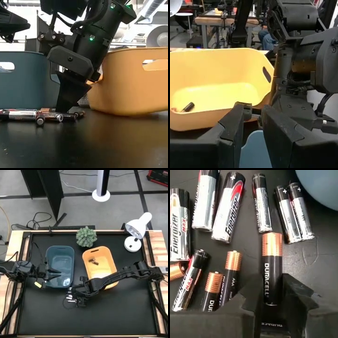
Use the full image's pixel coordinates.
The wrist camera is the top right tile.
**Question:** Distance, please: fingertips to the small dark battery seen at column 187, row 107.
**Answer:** About 339 mm

